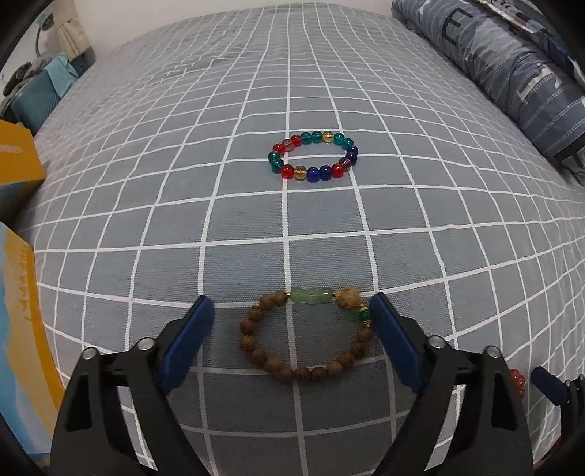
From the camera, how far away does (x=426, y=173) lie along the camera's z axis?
16.0 centimetres

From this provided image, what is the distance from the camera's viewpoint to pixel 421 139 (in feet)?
0.609

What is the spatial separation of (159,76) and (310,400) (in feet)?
1.826

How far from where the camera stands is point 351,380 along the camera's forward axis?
0.095 metres

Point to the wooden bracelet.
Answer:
[305, 335]

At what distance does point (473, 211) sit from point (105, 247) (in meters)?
0.299

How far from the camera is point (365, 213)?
0.140 m

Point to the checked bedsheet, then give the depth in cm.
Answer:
[256,205], 14.4 cm

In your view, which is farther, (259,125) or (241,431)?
(259,125)

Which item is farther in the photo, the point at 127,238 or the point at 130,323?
the point at 127,238

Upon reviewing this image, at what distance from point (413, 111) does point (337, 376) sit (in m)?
0.291

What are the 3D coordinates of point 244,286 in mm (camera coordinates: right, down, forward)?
(-25, 25, 118)

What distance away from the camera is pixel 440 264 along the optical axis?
12.2 centimetres

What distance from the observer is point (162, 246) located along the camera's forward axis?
5.12 inches

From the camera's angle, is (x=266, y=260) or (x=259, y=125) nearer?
(x=266, y=260)

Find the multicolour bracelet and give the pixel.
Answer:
(313, 156)

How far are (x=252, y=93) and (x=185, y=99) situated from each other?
0.097 m

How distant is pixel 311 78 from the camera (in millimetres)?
257

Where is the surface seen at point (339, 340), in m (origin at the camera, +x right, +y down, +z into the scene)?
(0.024, 0.050, 0.105)

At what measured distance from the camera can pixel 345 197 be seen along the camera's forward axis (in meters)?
0.147
